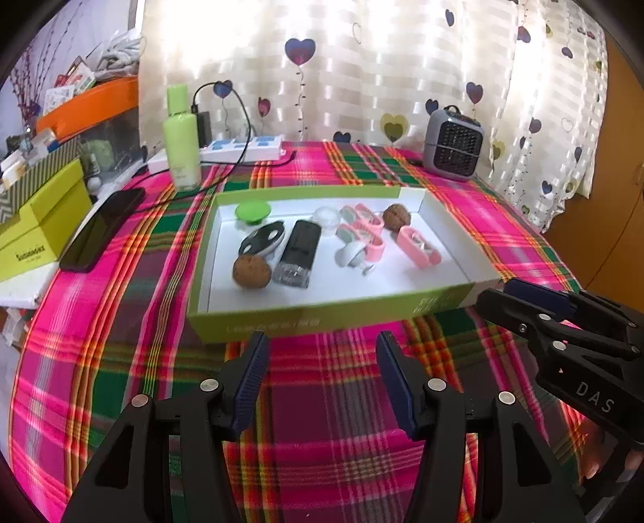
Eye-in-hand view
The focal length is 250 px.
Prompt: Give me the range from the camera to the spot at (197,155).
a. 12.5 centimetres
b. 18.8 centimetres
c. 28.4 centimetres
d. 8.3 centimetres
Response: c

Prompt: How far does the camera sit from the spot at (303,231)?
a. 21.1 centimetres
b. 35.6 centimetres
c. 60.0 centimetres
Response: a

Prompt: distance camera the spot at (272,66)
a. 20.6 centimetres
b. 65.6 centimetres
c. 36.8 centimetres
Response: c

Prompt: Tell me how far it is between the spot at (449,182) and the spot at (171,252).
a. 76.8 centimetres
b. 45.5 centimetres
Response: b

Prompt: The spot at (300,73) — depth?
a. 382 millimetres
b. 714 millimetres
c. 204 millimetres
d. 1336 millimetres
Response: a

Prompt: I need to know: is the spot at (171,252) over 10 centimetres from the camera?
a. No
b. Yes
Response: b

